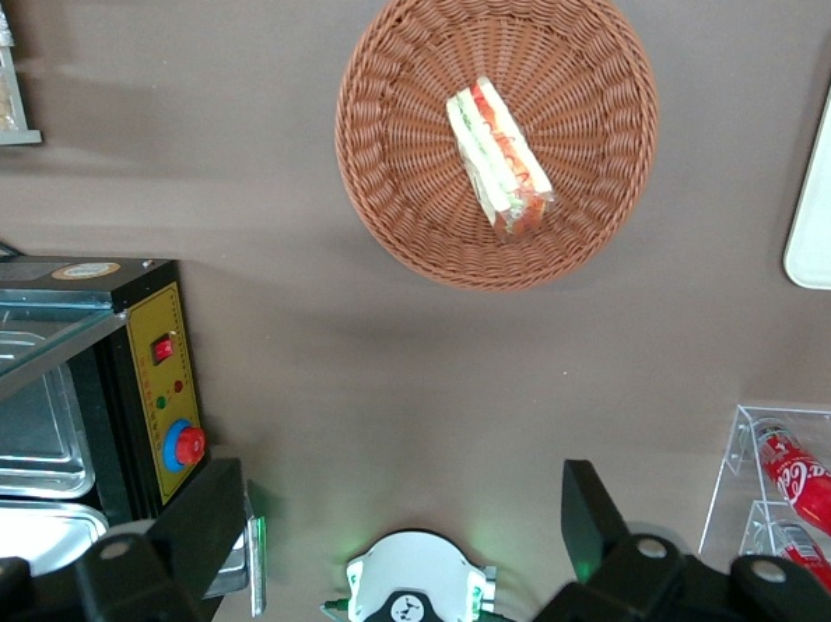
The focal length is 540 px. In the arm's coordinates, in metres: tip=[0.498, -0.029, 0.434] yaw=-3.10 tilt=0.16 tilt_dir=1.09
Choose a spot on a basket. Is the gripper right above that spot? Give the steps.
Basket: pixel (402, 190)
Spot straight below the gripper: (465, 222)
Error right in the picture ≈ -0.065 m
Error up in the picture ≈ 0.034 m
Picture right, in the arm's axes = (cos(yaw), sin(yaw)) = (cos(-3.10), sin(-3.10)) = (-0.999, -0.042)
Picture up, in the arm's axes = (-sin(yaw), cos(yaw)) = (0.042, -0.999)
Move = error right · picture right + error up · picture up = -0.065 · (-0.999, -0.042) + 0.034 · (0.042, -0.999) = (0.066, -0.031) m
New position = tip + move = (0.498, -0.029) + (0.066, -0.031) = (0.564, -0.060) m
Distance to move = √(0.066² + (-0.031)²) = 0.073 m
Lined up (within 0.02 m)? 0.073 ≥ 0.02, so no
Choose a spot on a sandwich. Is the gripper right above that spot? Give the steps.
Sandwich: pixel (500, 158)
Spot straight below the gripper: (465, 222)
Error right in the picture ≈ 0.033 m
Error up in the picture ≈ 0.071 m
Picture right, in the arm's axes = (cos(yaw), sin(yaw)) = (cos(-3.10), sin(-3.10)) = (-0.999, -0.042)
Picture up, in the arm's axes = (-sin(yaw), cos(yaw)) = (0.042, -0.999)
Move = error right · picture right + error up · picture up = 0.033 · (-0.999, -0.042) + 0.071 · (0.042, -0.999) = (-0.030, -0.072) m
New position = tip + move = (0.498, -0.029) + (-0.030, -0.072) = (0.468, -0.101) m
Distance to move = √((-0.030)² + (-0.072)²) = 0.078 m
Lined up (within 0.02 m)? 0.078 ≥ 0.02, so no
